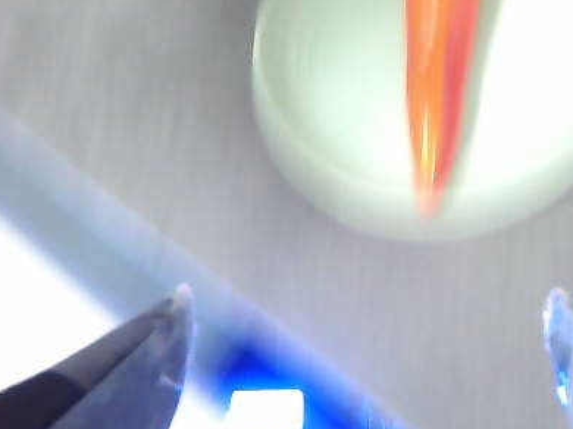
Input: How far do I shift left or right to line up with the blurred plate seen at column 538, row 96 (centimetres)? Answer in JSON. Positive means right.
Output: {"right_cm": 8.5}
Input: What is the depth gap between the gripper fingertips and the blurred plate, along the approach direction only (centimetres)? Answer in JSON.
Output: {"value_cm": 21.4}
